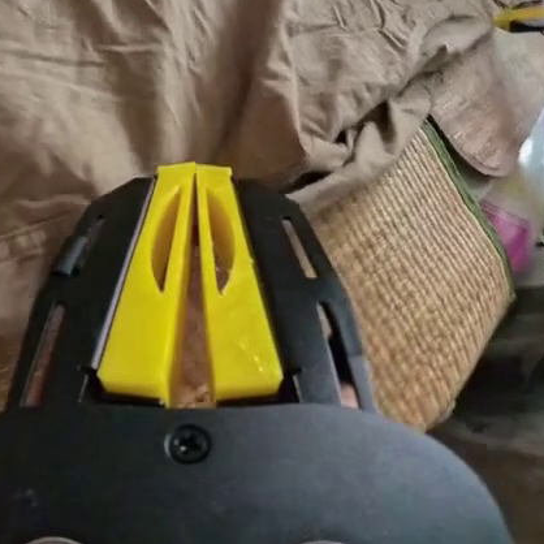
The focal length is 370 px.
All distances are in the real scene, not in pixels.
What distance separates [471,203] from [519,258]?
153mm

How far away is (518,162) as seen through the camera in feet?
1.979

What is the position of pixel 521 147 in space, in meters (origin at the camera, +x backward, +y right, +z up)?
(-0.609, 0.497, 0.200)

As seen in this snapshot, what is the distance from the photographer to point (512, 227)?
54.4 cm

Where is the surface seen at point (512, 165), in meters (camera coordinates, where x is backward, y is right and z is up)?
(-0.575, 0.438, 0.156)

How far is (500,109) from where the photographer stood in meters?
0.587

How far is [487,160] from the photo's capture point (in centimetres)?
53.4

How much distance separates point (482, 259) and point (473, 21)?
542 mm

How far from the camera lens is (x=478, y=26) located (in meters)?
0.611

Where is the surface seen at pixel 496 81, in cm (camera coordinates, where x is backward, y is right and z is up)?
(-60.8, 47.5, 34.0)

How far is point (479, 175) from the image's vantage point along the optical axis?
0.527 m

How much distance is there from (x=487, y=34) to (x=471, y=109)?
0.303 metres

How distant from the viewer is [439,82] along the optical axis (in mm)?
499

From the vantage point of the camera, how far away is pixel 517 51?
2.374ft

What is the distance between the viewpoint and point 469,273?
1.465ft

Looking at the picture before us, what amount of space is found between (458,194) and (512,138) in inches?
10.45
